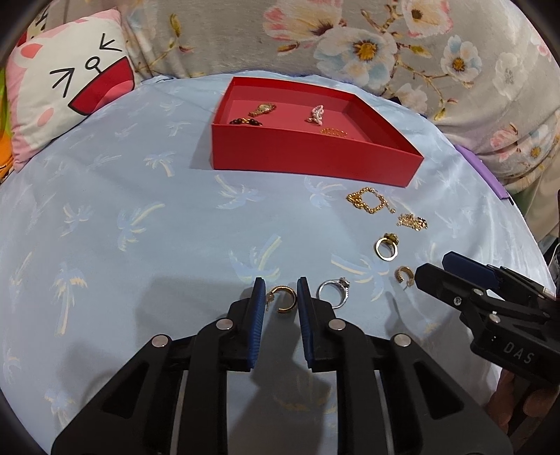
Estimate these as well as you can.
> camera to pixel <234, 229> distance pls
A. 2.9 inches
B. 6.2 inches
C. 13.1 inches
B. 6.2 inches
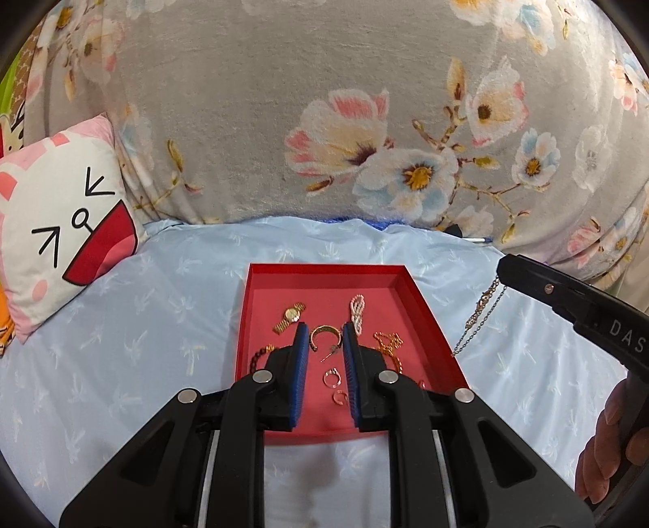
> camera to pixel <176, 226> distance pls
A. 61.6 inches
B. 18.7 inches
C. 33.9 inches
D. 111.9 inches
B. 18.7 inches
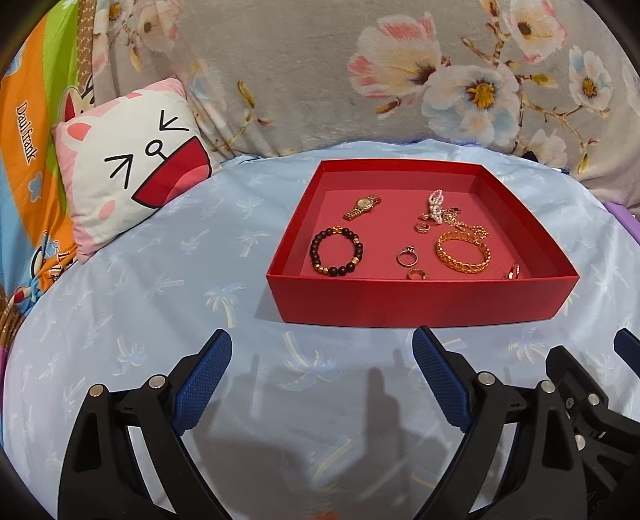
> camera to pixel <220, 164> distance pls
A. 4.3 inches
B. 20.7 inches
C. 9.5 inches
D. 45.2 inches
B. 20.7 inches
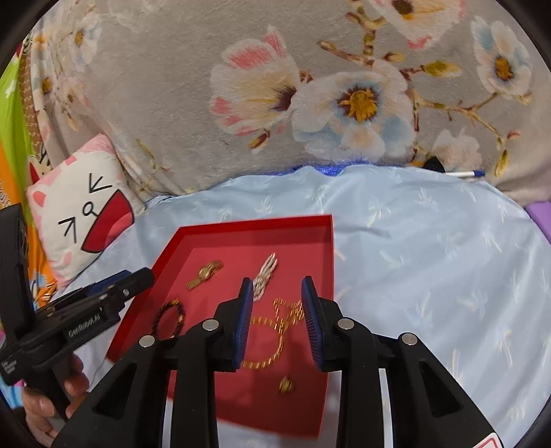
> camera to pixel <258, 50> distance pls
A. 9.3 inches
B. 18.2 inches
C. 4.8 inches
A. 9.3 inches
